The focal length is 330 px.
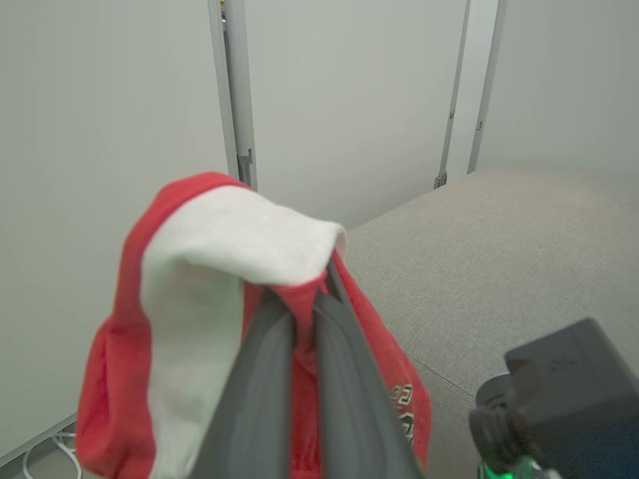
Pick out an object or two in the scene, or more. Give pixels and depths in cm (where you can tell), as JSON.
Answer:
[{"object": "garment", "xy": [112, 346]}, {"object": "cushion", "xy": [519, 233], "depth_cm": 63.0}]

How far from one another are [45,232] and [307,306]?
0.606 metres

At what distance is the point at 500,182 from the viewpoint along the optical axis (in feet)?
3.041

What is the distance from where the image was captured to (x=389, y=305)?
47.0 centimetres

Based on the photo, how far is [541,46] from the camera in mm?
1048

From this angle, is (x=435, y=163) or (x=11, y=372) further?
(x=435, y=163)

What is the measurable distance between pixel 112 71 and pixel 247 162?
0.311 meters

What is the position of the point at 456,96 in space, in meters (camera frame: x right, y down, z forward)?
(0.573, -0.600, 1.346)

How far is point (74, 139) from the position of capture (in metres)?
0.483

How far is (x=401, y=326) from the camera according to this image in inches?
17.27

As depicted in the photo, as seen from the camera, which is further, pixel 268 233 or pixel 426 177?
pixel 426 177

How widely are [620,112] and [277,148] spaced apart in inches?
40.55

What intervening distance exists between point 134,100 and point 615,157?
4.307ft

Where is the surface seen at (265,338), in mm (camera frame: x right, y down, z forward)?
(-11, 21, 68)

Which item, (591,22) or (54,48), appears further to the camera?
(591,22)

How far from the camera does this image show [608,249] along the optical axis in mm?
584

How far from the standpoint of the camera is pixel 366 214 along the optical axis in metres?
1.206

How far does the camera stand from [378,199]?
1.227m
